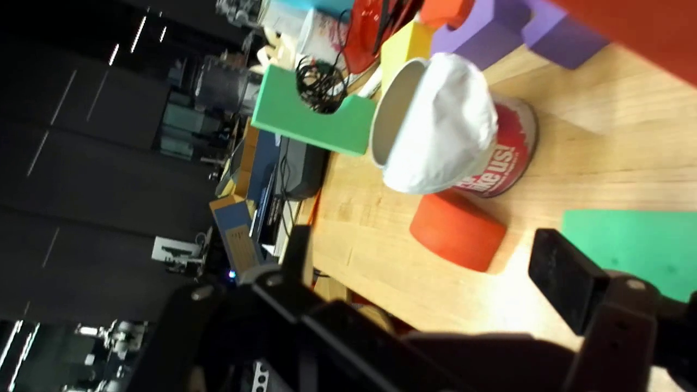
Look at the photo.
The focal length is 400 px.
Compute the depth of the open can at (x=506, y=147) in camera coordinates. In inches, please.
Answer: 9.9 inches.
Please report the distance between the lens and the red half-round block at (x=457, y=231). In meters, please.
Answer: 0.277 meters.
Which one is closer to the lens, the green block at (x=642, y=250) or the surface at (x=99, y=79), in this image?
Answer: The green block at (x=642, y=250).
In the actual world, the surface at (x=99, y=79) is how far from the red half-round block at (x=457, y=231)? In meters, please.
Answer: 5.929 meters.
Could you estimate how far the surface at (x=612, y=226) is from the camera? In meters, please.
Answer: 0.166 meters.
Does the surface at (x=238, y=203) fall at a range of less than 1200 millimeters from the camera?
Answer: Yep.
